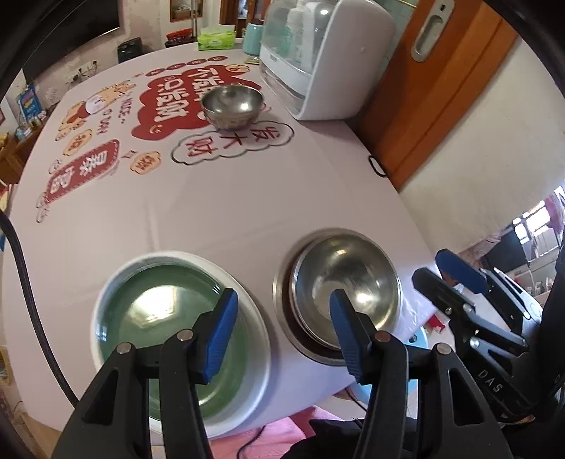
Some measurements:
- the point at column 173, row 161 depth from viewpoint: 305mm
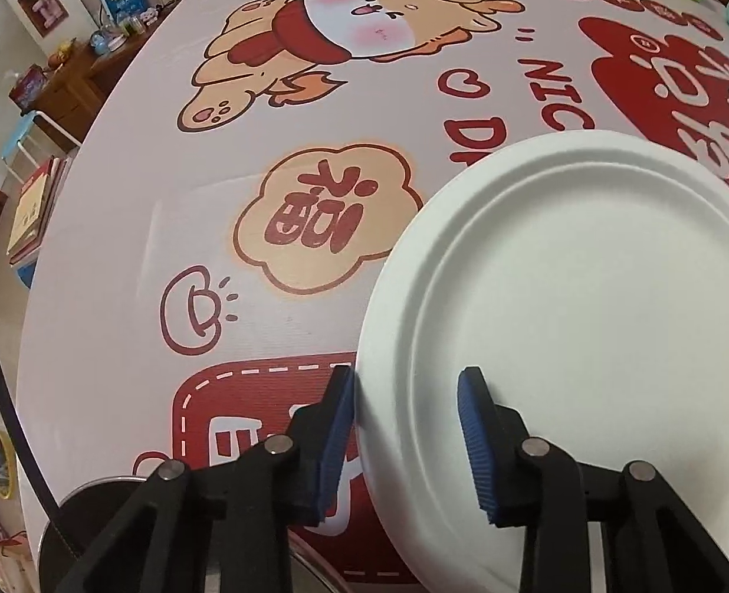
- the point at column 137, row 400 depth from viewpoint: 149mm
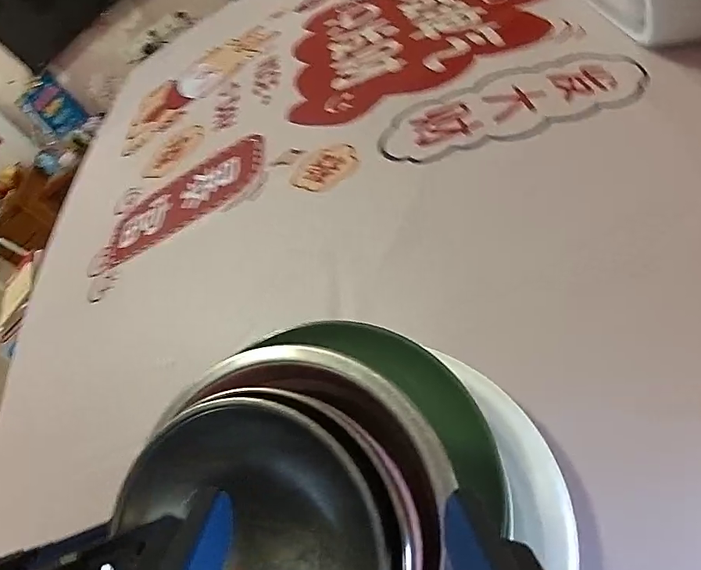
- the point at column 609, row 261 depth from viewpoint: 229mm
